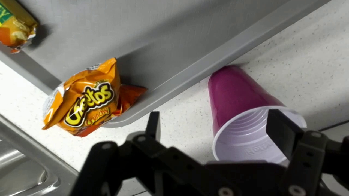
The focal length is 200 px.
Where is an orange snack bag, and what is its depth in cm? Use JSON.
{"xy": [92, 100], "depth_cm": 21.0}
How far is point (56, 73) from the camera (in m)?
0.260
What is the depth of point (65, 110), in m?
0.215
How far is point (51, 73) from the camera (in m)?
0.260
